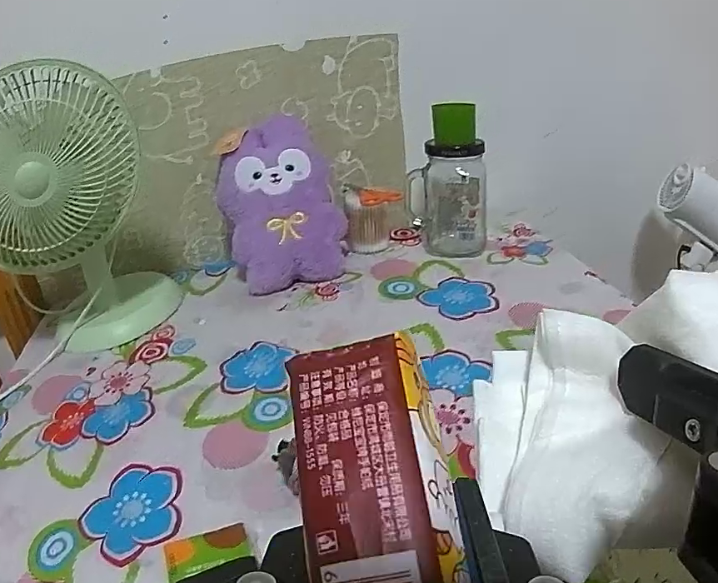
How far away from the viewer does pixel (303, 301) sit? It's roughly 56.4 cm from the lens.
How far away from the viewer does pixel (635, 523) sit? It's roughly 10.9 cm from the lens.
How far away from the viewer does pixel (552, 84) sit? It's roughly 70.3 cm from the lens.
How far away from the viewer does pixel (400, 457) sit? It's roughly 7.3 cm from the lens.
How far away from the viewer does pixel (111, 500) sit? It's roughly 32.3 cm from the lens.
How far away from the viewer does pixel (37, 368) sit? It's roughly 50.0 cm from the lens.
